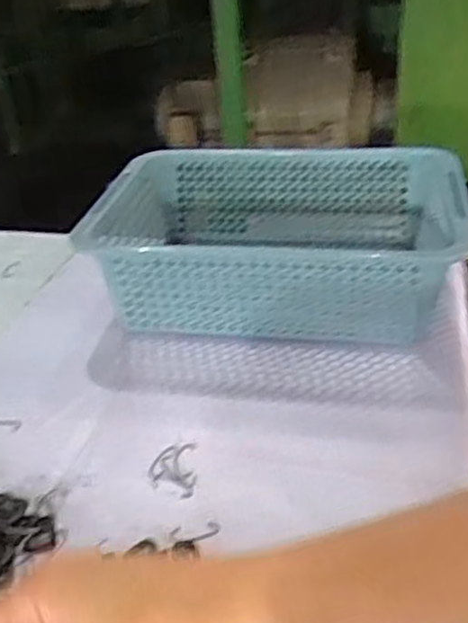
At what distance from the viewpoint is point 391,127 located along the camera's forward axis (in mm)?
2065

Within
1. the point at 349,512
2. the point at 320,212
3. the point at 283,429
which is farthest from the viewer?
the point at 320,212

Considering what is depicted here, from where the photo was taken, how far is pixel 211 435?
0.609 metres

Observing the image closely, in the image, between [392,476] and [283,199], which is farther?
[283,199]

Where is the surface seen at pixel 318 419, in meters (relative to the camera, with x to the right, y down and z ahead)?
(0.075, 0.097, 0.625)

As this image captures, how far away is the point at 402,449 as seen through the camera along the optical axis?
0.588m

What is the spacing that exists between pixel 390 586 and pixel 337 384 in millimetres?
395

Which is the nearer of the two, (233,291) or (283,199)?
(233,291)

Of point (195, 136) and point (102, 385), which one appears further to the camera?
point (195, 136)

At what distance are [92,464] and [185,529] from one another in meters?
0.111

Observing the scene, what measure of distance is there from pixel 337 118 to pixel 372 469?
5.209 ft

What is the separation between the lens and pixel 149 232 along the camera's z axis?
885 mm

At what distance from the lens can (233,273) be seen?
0.678 meters

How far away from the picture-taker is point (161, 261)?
26.81 inches

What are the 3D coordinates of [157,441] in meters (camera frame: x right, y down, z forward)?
(-0.067, 0.114, 0.602)

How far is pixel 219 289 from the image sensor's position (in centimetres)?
69.5

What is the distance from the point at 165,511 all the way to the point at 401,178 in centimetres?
53.2

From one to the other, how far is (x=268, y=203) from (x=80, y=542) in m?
0.534

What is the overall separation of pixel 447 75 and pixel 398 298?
1189mm

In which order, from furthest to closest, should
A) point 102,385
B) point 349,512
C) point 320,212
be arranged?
point 320,212
point 102,385
point 349,512

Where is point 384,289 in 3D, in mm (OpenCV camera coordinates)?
(142, -20, 665)

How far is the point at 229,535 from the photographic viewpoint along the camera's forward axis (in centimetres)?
51.6

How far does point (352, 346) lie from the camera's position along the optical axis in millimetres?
710
